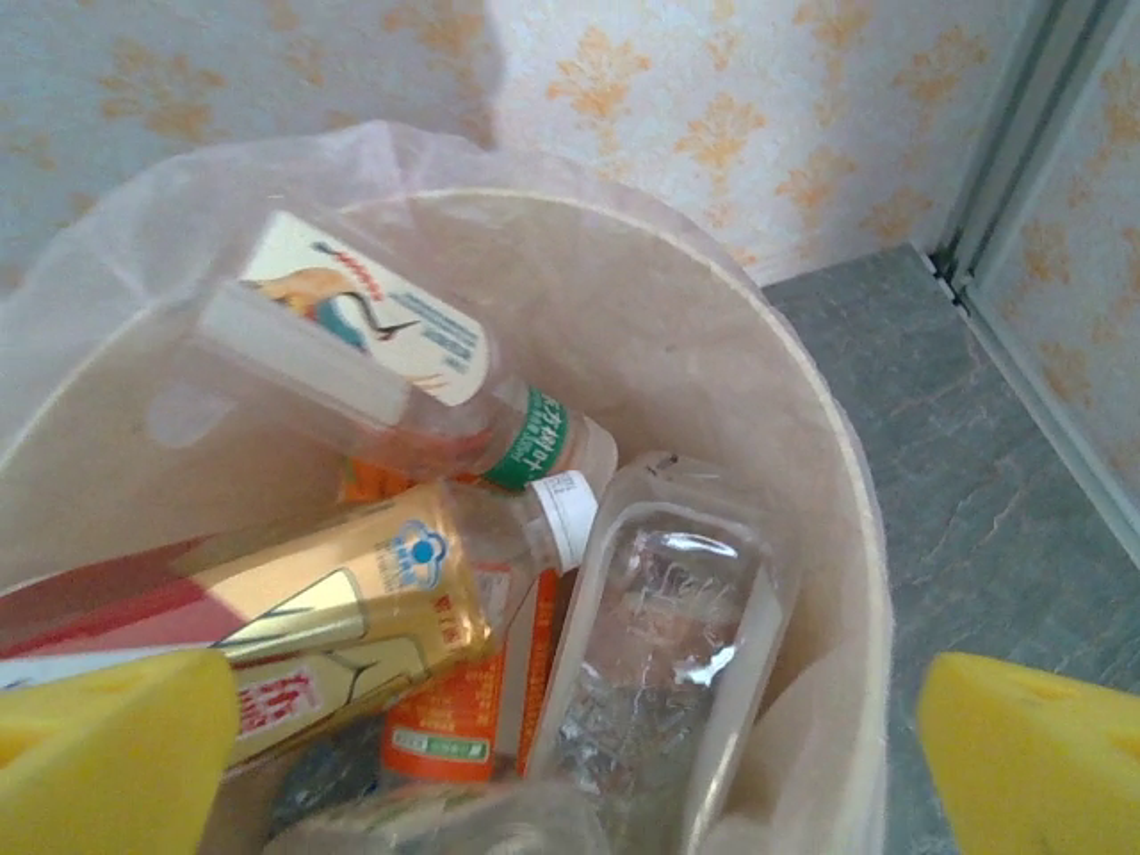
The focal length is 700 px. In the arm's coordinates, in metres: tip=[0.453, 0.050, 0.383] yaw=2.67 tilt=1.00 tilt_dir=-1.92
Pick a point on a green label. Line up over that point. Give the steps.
Green label: pixel (537, 449)
Going straight down, the gripper lands at: (654, 759)
Error right in the image: about -0.032 m
Error up in the image: about 0.091 m
Image right, in the arm's axes = (cos(yaw), sin(yaw)) = (cos(2.67), sin(2.67)) = (-0.891, 0.454)
Image up, in the arm's axes = (-sin(yaw), cos(yaw)) = (-0.454, -0.891)
Move = error right * image right + error up * image up = -0.032 * (-0.891, 0.454) + 0.091 * (-0.454, -0.891) = (-0.013, -0.096) m
Goal = tip + move = (0.453, 0.050) + (-0.013, -0.096) = (0.440, -0.046) m
Length of the move = sqrt((-0.013)^2 + (-0.096)^2) = 0.097 m
Lined up before moving (within 0.02 m)? 0.097 >= 0.02, so no
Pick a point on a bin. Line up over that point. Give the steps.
Bin: pixel (624, 310)
Going straight down, the gripper lands at: (654, 759)
Error right in the image: about -0.002 m
Error up in the image: about 0.149 m
Image right, in the arm's axes = (cos(yaw), sin(yaw)) = (cos(2.67), sin(2.67)) = (-0.891, 0.454)
Image up, in the arm's axes = (-sin(yaw), cos(yaw)) = (-0.454, -0.891)
Move = error right * image right + error up * image up = -0.002 * (-0.891, 0.454) + 0.149 * (-0.454, -0.891) = (-0.066, -0.134) m
Goal = tip + move = (0.453, 0.050) + (-0.066, -0.134) = (0.387, -0.084) m
Length of the move = sqrt((-0.066)^2 + (-0.134)^2) = 0.149 m
Lined up before moving (within 0.02 m)? 0.149 >= 0.02, so no
